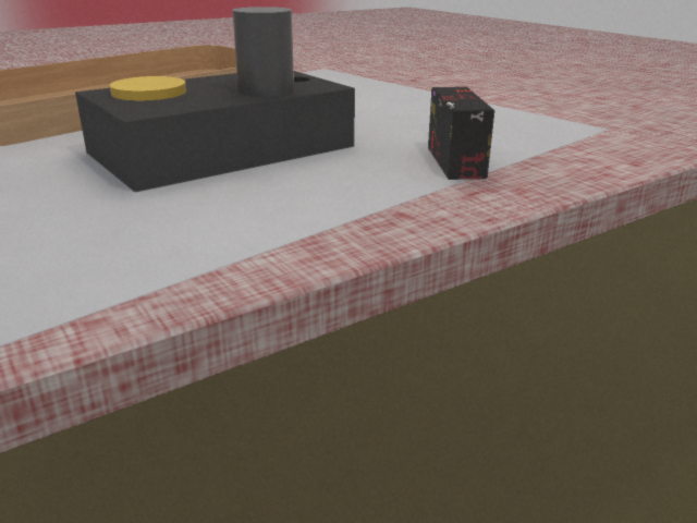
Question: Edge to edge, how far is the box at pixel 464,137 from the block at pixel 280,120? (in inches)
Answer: About 2.2 inches.

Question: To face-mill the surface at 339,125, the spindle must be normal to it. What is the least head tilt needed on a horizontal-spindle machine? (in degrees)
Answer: About 0°.

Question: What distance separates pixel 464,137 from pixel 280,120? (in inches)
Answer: About 5.0 inches.

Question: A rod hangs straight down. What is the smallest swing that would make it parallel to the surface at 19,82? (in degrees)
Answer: About 0°.

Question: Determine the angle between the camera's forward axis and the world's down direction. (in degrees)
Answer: About 63°.

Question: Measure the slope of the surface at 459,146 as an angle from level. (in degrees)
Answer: About 90°.

